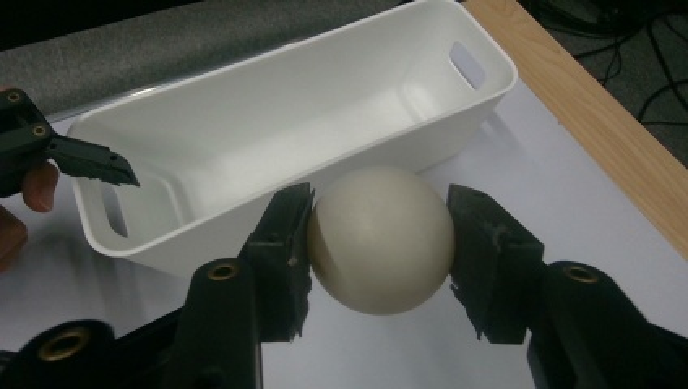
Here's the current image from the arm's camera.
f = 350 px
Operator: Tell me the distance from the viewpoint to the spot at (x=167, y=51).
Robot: Around 1205 mm.
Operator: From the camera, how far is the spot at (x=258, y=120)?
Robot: Roughly 285 mm.
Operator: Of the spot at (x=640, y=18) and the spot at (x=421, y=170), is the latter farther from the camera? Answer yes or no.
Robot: No.
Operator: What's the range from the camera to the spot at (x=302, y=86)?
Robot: 275 mm from the camera.
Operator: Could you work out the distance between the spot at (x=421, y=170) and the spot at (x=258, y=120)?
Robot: About 143 mm.
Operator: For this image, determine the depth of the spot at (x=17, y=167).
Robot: The depth is 181 mm.
